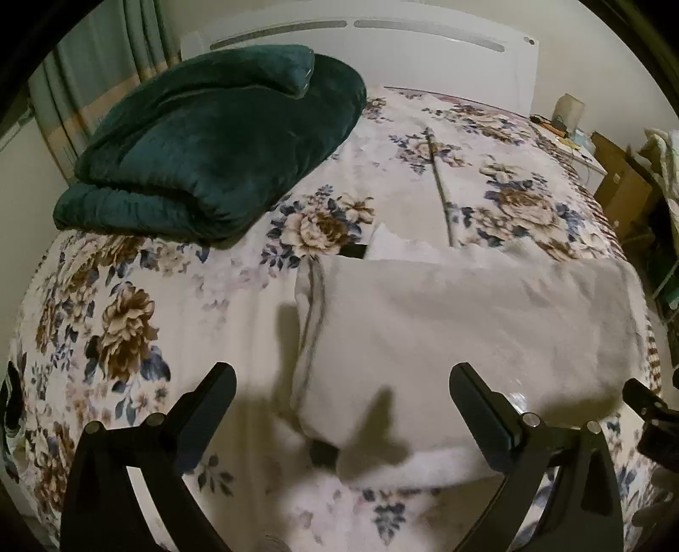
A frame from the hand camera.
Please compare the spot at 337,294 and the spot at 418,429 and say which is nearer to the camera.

spot at 418,429

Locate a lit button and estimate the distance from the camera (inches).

no lit button in this image

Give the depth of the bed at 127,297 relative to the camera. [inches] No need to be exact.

12

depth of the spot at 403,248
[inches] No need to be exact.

10

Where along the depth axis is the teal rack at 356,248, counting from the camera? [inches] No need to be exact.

not in frame

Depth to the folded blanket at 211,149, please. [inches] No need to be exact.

12

